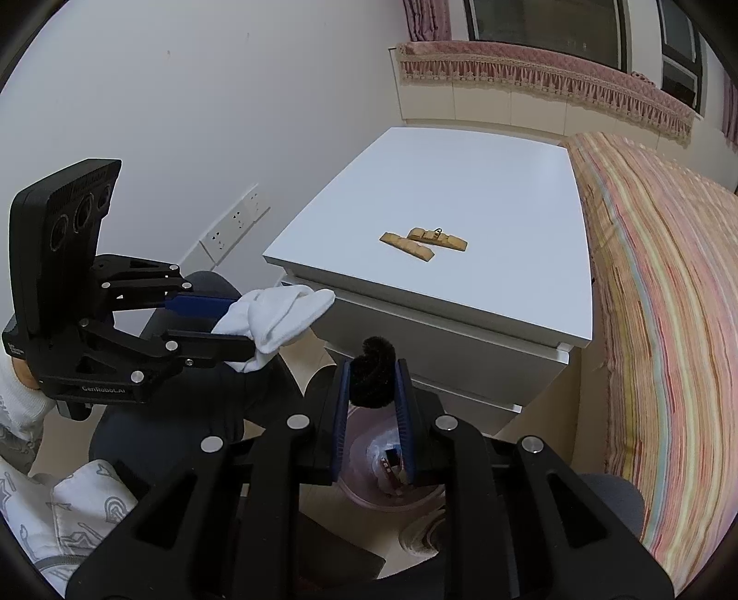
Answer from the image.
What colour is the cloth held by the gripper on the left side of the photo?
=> White
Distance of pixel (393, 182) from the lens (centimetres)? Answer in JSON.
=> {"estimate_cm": 35.7}
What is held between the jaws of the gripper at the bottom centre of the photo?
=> The gripper is holding a dark, fuzzy object.
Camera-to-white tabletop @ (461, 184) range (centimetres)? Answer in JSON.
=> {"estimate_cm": 32.6}
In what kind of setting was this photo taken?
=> The photo was taken indoors, in what appears to be a bedroom.
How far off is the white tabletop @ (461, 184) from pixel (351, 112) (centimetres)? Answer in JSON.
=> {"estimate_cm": 99.1}
